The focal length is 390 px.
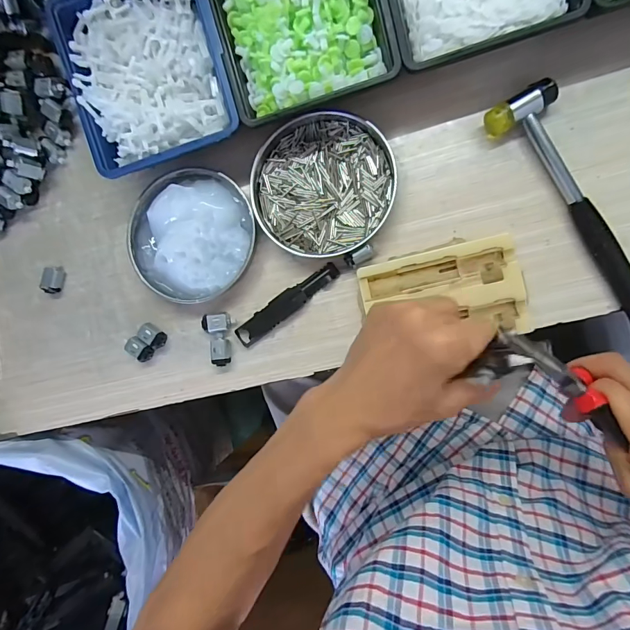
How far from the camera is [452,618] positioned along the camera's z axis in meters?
0.264

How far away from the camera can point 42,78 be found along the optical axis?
41.0cm

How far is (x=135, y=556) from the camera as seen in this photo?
1.433 feet

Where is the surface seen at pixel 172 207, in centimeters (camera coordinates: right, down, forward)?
(-13.8, -10.4, 37.9)

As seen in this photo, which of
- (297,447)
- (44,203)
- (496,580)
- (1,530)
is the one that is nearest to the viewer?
(297,447)

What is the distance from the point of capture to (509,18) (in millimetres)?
312

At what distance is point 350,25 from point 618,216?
0.285m

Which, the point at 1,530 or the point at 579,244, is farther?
the point at 1,530

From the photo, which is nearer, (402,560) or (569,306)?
(402,560)

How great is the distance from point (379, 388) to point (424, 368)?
3.1 centimetres

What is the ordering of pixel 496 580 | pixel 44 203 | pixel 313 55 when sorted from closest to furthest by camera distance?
1. pixel 496 580
2. pixel 313 55
3. pixel 44 203

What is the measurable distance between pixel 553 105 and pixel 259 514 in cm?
42.0

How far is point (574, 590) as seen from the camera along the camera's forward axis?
0.283 meters

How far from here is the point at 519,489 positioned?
37.2cm

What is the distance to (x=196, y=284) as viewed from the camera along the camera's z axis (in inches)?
15.33

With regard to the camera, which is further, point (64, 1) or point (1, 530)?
point (1, 530)

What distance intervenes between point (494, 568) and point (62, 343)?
18.50 inches

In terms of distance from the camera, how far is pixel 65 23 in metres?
0.362

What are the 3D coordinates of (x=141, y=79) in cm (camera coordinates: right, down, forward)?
(-15.8, -21.5, 35.7)

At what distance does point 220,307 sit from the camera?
40.6cm

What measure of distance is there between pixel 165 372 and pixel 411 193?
1.023 feet

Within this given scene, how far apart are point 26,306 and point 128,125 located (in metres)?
0.245

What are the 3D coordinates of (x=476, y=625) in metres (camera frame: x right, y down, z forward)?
(0.106, 0.205, 0.258)
